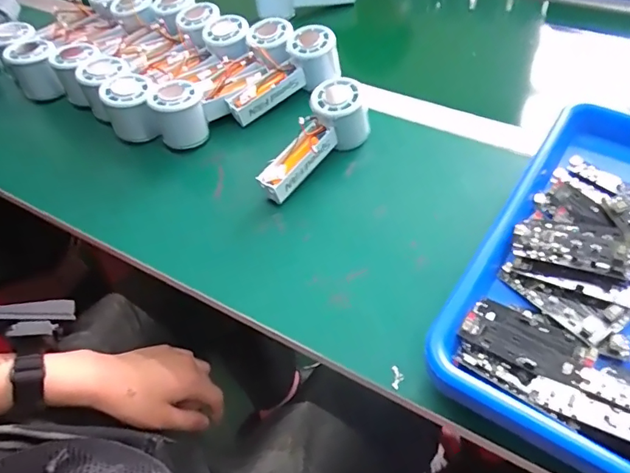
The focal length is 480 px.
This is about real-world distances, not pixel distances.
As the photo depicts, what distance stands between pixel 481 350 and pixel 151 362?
32.3 cm

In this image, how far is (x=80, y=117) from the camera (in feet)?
2.24

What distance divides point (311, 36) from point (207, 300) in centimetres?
33.6

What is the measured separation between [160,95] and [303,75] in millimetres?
163

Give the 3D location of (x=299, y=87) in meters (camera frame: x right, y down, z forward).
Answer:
(-0.017, -0.181, 0.588)

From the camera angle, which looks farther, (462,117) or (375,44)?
(375,44)

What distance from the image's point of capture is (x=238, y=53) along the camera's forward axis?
1.972 ft

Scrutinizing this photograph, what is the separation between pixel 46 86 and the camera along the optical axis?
678 millimetres

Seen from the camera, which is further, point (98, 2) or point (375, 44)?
point (375, 44)

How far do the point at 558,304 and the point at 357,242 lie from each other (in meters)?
0.22

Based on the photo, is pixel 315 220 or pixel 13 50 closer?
pixel 315 220

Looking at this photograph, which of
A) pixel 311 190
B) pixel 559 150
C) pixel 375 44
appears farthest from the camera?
pixel 375 44

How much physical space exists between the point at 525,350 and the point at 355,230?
22.5cm

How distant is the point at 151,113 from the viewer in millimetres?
562

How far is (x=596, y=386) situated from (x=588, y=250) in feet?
0.36

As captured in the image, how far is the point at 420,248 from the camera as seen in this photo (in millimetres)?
501

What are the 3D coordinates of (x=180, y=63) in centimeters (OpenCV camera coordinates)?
(-16.2, -21.2, 61.1)

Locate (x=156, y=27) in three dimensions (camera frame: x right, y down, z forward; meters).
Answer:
(-0.203, -0.272, 0.651)

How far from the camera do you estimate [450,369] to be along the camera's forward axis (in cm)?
32.4

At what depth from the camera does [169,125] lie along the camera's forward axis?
0.57 meters

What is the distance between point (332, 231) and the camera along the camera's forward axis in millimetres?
508

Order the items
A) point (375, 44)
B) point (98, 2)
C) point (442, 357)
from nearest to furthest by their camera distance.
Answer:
point (442, 357) < point (98, 2) < point (375, 44)

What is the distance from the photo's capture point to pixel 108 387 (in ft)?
1.54
